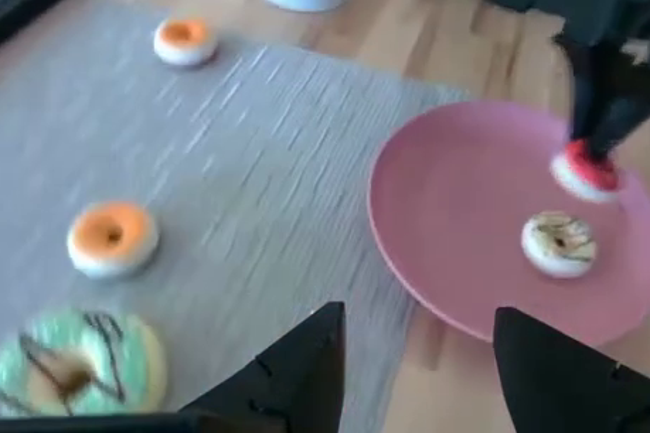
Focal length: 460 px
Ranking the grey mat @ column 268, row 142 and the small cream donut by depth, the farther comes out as the grey mat.
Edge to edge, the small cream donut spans 4.8 cm.
